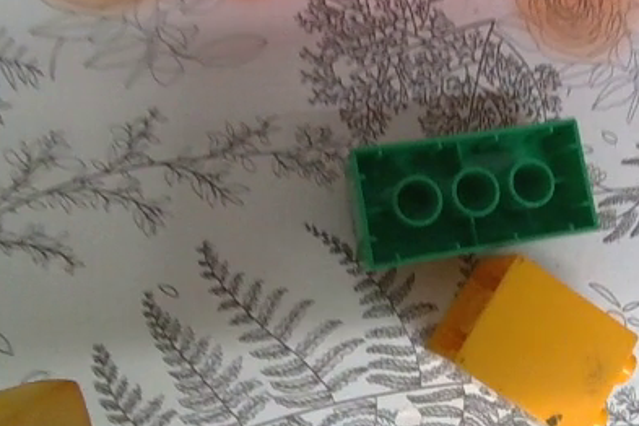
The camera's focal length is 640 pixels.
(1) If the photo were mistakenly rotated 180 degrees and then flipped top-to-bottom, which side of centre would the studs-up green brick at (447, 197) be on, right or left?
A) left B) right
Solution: A
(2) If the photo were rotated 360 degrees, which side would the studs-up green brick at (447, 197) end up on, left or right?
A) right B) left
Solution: A
